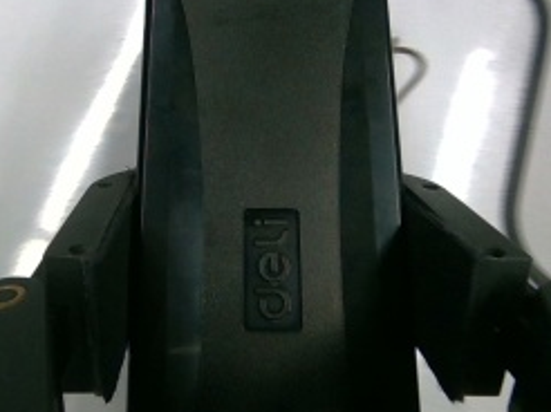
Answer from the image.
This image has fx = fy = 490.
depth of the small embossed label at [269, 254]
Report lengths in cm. 8 cm.
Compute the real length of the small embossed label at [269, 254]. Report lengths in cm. It's 2 cm long.
